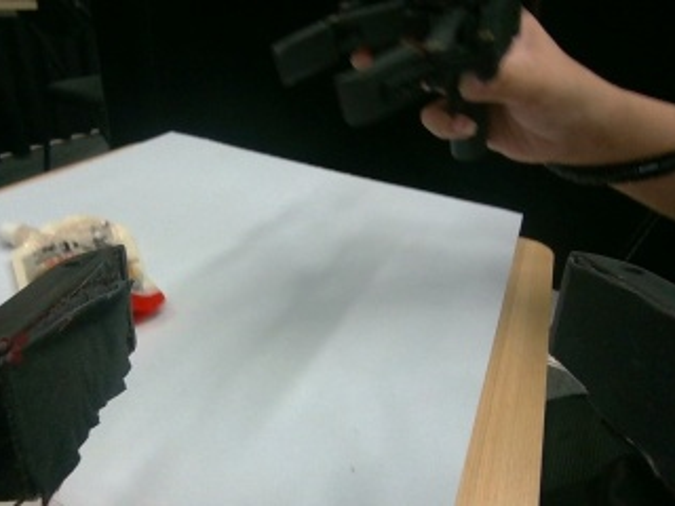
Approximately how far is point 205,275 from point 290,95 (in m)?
1.002

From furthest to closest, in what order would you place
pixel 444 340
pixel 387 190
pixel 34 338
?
1. pixel 387 190
2. pixel 444 340
3. pixel 34 338

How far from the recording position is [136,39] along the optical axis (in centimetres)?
134.7

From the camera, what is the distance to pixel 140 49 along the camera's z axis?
1366 millimetres

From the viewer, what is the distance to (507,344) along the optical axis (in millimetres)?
369

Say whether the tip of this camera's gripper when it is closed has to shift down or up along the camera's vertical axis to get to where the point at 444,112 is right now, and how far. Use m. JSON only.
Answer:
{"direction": "up", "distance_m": 0.099}

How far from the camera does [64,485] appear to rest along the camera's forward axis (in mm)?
207

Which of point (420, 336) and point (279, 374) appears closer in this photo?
point (279, 374)

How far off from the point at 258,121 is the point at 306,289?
1.079m

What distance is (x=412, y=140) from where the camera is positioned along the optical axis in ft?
3.871

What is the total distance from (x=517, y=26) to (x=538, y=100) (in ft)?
0.145

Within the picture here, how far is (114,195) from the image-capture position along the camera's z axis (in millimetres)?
480

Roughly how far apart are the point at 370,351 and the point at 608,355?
0.241 metres

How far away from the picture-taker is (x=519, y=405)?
315 mm

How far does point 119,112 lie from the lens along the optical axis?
1438 millimetres

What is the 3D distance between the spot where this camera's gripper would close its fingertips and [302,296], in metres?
0.251

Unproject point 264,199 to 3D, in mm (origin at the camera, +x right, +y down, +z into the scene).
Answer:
(-82, -60, 508)

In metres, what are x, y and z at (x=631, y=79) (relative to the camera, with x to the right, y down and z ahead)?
(0.564, -0.335, 0.926)

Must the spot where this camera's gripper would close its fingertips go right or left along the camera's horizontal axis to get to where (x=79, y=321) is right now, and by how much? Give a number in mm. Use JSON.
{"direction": "left", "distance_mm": 42}

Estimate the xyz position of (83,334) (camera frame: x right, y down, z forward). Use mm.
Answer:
(-41, 13, 71)

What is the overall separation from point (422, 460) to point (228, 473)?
0.335 ft

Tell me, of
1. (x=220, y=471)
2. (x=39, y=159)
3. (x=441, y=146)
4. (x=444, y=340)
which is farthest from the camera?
(x=39, y=159)

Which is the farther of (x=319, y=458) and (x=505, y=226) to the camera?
(x=505, y=226)

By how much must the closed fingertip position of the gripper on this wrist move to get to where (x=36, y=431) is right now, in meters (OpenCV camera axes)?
(-0.042, 0.017, -0.054)

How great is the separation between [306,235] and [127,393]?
0.767ft

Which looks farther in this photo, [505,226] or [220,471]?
[505,226]

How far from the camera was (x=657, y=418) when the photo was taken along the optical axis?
0.242 feet
